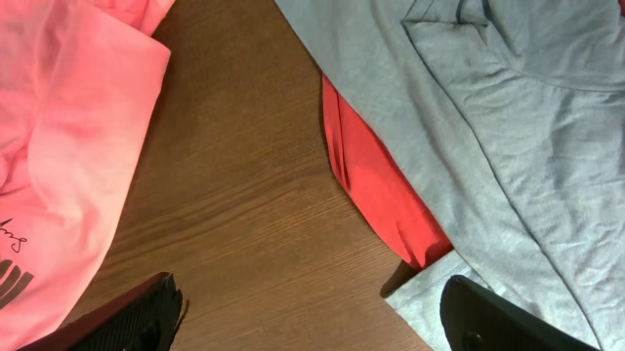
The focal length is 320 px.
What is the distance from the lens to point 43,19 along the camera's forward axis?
26.9cm

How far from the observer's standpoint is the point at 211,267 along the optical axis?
29.1 cm

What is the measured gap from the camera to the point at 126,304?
70 mm

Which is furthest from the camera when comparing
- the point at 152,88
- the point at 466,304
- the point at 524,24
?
the point at 152,88

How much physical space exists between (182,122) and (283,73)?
101 millimetres

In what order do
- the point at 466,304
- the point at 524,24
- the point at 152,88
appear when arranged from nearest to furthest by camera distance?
the point at 466,304, the point at 524,24, the point at 152,88

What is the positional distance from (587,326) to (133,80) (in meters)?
0.415

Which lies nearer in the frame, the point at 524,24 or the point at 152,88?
the point at 524,24

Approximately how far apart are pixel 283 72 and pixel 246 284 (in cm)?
19.4

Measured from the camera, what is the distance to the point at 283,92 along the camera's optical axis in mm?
279

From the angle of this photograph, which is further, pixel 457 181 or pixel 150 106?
pixel 150 106

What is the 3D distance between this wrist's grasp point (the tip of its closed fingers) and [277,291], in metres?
0.210

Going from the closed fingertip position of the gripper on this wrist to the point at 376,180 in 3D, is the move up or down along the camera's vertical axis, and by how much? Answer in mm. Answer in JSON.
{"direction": "up", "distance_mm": 30}

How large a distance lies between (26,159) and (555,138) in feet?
1.476

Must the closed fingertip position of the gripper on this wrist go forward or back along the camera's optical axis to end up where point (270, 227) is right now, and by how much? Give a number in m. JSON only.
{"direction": "forward", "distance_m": 0.192}

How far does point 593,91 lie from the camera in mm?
237

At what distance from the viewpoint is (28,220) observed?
0.948 ft

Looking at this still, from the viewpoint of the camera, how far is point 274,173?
11.16 inches

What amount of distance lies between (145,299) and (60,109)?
27.2 cm

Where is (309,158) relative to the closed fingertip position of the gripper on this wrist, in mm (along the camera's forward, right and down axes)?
(186, 0, -49)

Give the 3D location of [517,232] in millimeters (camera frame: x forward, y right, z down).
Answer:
(249, 164, 46)

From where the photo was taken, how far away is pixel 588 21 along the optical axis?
9.03 inches

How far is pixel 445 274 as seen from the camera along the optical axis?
263mm

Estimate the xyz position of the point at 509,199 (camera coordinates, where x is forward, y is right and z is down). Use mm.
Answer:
(250, 158, 20)

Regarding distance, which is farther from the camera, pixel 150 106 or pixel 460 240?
pixel 150 106

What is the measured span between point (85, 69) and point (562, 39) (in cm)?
38.0

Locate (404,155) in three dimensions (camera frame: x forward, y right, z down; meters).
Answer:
(0.261, 0.078, -0.016)
